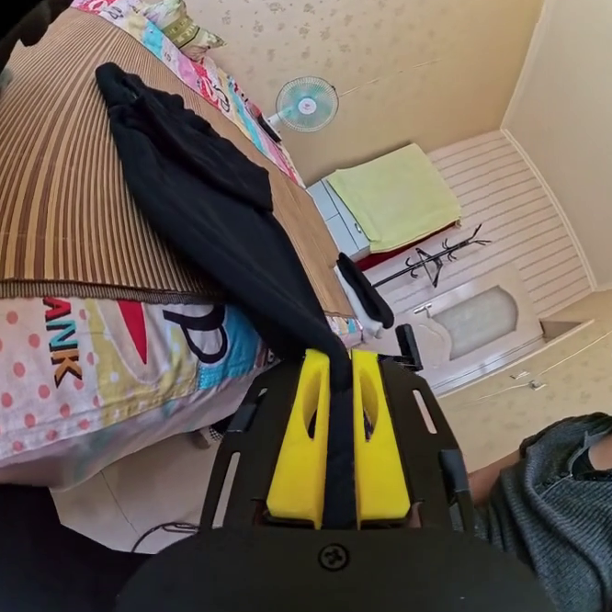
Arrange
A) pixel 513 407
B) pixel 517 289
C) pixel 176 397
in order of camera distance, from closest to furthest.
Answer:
pixel 176 397
pixel 513 407
pixel 517 289

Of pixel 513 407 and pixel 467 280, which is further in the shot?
pixel 467 280

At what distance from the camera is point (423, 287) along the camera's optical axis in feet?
9.36

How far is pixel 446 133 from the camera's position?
102.49 inches

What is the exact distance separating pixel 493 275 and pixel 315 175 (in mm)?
2364

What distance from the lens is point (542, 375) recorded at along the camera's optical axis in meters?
1.17

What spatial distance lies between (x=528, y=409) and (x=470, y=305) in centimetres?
194.6

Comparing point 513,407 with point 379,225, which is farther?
point 379,225

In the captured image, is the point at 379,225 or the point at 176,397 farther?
the point at 379,225

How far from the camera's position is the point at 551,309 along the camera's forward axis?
226.8 cm

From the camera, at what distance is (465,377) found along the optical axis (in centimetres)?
266.1

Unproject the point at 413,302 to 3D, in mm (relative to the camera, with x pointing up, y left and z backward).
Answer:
(68, -1262, -2904)

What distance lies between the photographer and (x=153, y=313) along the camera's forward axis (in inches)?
11.21

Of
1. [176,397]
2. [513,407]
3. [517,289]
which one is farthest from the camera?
[517,289]

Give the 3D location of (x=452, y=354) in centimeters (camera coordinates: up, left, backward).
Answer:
(-53.1, -174.7, -274.4)

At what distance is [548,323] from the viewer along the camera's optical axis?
2.17 meters

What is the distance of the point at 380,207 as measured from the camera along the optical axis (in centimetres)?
267.6

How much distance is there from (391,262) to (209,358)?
9.560ft

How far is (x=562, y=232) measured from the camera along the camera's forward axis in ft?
7.32

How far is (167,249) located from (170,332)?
11.4 centimetres

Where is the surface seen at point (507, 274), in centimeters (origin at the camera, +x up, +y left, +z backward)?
(48.4, -234.7, -249.7)

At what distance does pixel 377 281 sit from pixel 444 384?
151.2cm

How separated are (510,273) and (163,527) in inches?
144.61
